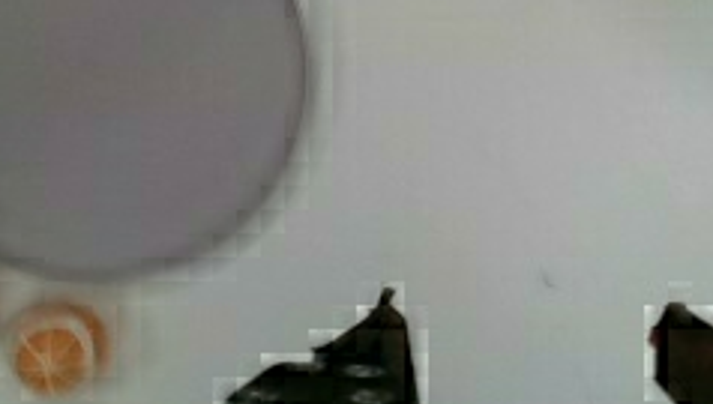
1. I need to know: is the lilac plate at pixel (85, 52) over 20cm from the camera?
yes
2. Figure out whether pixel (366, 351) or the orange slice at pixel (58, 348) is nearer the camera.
pixel (366, 351)
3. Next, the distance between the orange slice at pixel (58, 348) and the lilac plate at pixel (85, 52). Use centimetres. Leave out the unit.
16.6
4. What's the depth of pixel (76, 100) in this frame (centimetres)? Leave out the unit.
50.4
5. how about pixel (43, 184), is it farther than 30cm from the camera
yes
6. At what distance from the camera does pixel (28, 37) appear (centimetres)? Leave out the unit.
49.3
